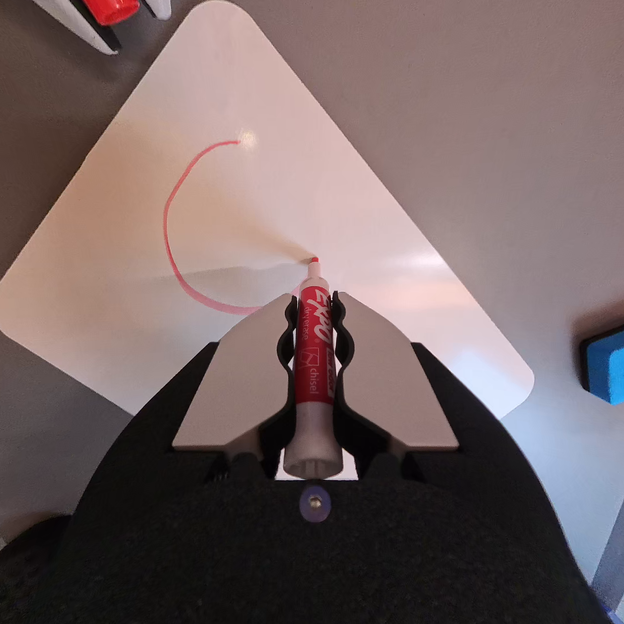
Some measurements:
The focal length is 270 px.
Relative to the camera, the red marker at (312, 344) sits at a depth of 108 millimetres.
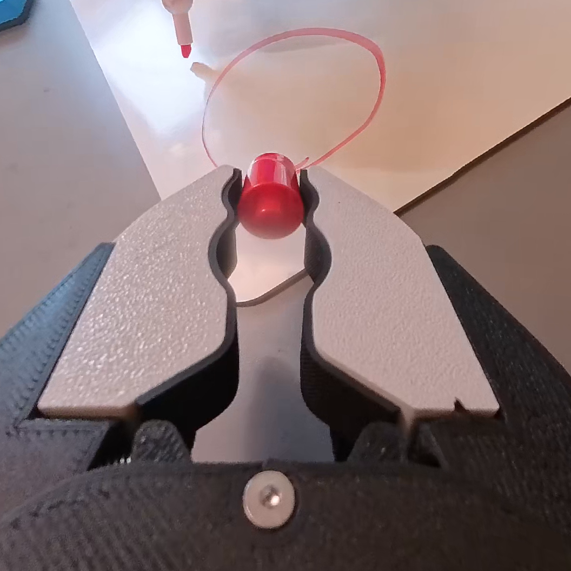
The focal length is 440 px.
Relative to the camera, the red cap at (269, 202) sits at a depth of 114 millimetres.
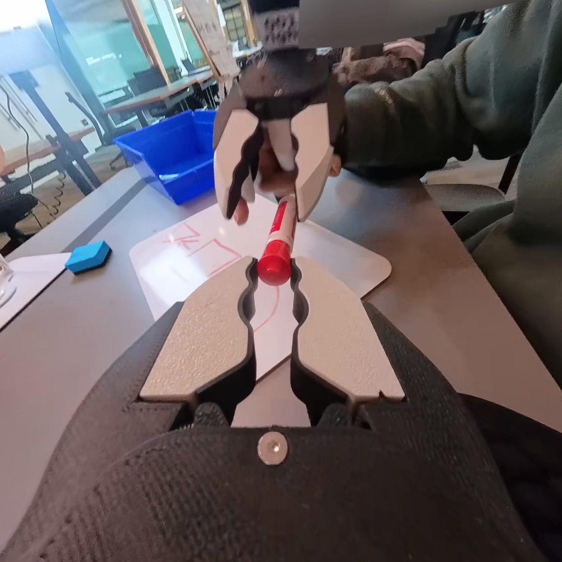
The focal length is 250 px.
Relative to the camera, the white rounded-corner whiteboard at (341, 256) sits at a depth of 283 millimetres.
